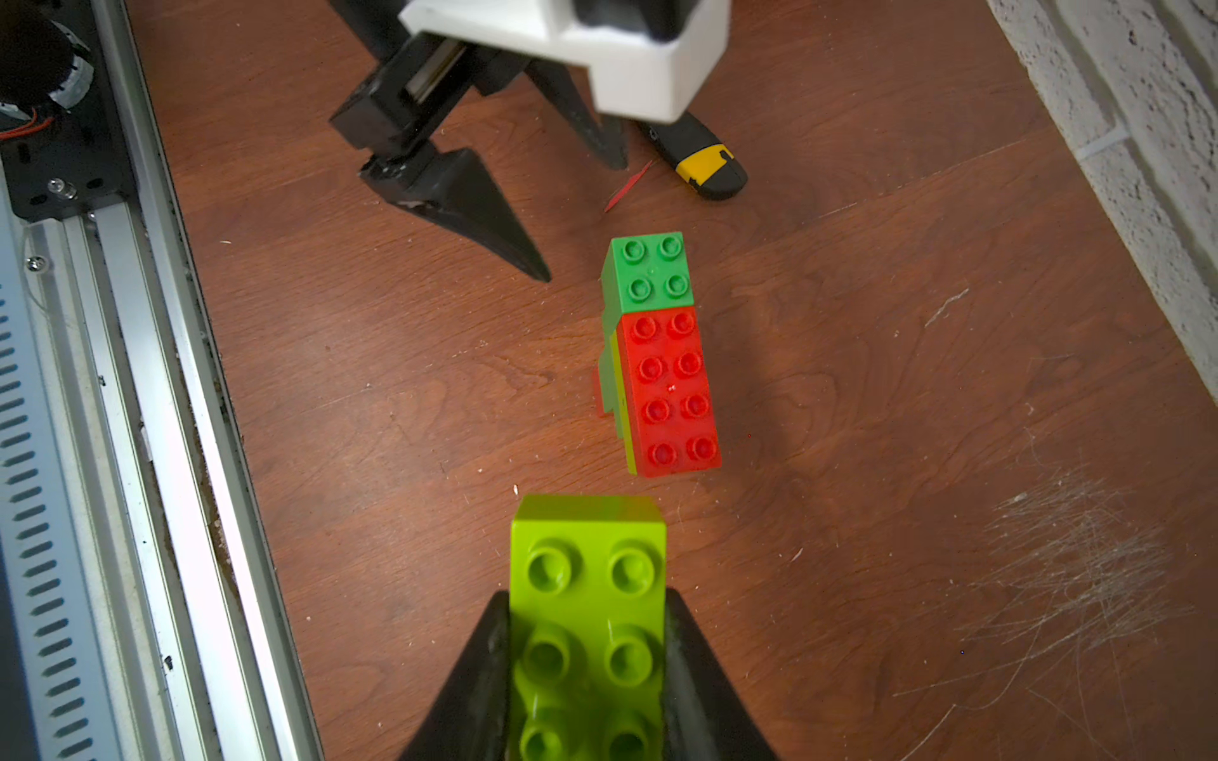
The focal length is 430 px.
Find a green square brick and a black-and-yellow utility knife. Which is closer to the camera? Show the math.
Green square brick: pixel (590, 545), depth ≈ 8.4 cm
Black-and-yellow utility knife: pixel (687, 144), depth ≈ 32.2 cm
Comparison: 8.4 < 32.2
Closer to the camera: green square brick
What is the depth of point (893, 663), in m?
0.29
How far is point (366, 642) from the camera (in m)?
0.27
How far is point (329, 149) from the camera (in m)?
0.31
